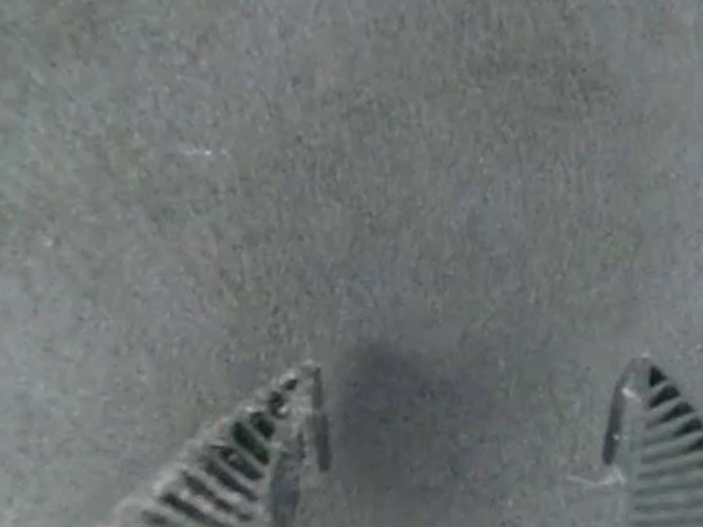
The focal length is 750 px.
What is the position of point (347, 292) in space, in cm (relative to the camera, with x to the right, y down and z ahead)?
(-0.1, 0.5, 13.1)

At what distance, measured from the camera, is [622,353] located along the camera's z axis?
5.34 inches

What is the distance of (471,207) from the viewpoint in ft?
0.431

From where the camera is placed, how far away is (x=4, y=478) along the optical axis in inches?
5.08

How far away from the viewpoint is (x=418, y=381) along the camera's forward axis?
0.437 ft

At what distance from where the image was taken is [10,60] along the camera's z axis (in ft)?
0.407

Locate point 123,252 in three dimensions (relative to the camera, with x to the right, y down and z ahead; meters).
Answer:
(-0.038, -0.002, 0.128)

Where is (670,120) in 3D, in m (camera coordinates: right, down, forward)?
(0.057, -0.026, 0.133)

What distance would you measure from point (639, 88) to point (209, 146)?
75 millimetres

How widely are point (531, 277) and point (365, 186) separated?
3.4 centimetres

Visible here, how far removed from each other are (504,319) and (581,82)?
4.4 centimetres

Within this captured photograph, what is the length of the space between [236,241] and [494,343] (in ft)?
0.161

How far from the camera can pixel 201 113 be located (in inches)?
4.99

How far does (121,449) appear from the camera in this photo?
13.0cm

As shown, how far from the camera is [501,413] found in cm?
13.5

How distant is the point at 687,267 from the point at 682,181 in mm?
16

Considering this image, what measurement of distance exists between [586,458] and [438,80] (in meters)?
0.074

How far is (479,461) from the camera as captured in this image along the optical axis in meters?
0.135
